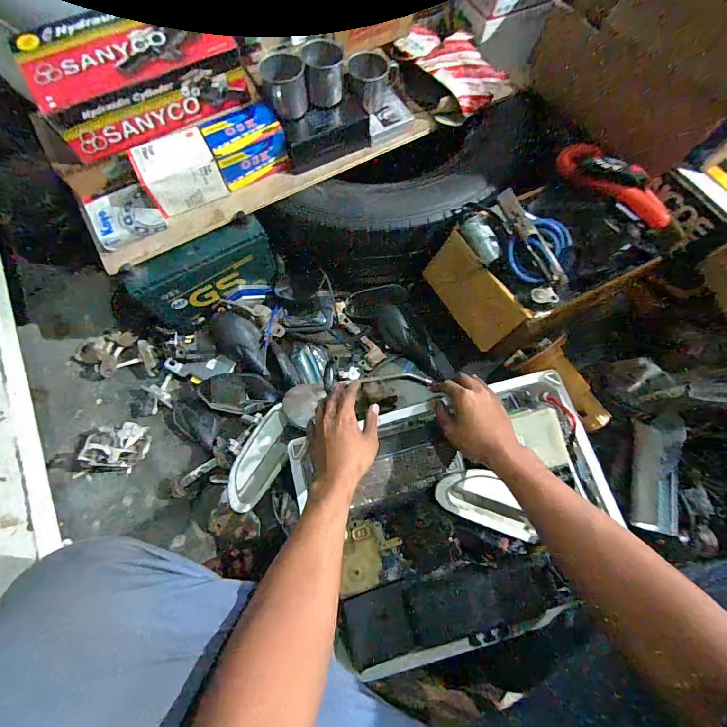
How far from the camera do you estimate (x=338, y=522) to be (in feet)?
1.26

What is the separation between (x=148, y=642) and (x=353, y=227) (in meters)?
0.62

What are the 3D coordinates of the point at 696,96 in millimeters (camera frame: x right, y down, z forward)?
(480, -384, 515)

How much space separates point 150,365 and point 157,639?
1.735 ft

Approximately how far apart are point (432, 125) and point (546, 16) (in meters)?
0.23

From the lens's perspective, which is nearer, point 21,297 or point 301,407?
point 301,407

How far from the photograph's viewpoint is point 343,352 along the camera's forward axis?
721 mm

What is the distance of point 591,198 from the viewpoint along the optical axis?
1.879ft

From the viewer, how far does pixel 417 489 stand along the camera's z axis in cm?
52.9

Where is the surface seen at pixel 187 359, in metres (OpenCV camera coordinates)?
(-0.331, -0.007, 0.675)

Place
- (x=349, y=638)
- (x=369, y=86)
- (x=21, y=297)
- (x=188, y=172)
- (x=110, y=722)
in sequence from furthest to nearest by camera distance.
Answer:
(x=21, y=297) → (x=369, y=86) → (x=188, y=172) → (x=349, y=638) → (x=110, y=722)

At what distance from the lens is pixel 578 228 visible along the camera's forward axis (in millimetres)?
603

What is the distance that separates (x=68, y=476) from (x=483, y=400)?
0.72 metres

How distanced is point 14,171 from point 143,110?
0.43 meters

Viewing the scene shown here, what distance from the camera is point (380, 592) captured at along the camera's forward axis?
1.612 feet

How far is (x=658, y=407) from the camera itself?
61.3cm

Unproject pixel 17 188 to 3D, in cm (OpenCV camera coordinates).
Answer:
(-68.1, -34.3, 70.3)

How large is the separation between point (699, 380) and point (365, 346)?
0.57m

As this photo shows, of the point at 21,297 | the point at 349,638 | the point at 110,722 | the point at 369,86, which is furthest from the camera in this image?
the point at 21,297

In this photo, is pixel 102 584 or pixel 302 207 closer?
pixel 102 584

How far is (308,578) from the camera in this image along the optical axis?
31.4 cm

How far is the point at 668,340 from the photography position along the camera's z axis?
621 millimetres

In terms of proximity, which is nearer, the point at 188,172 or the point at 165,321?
the point at 188,172
